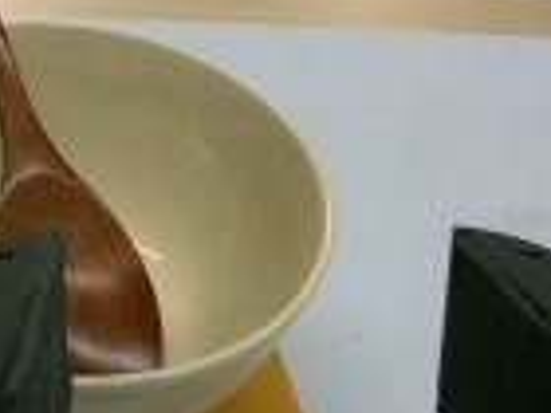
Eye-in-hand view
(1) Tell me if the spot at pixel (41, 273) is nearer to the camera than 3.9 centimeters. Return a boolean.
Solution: False
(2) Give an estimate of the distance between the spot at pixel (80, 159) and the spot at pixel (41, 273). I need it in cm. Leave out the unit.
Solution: 15.8
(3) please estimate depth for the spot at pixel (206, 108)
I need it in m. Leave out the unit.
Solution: 0.235
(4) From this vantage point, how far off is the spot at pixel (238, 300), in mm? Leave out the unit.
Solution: 220
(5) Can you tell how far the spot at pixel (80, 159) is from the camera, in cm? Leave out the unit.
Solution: 24.3
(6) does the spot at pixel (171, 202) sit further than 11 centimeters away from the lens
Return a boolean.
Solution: True
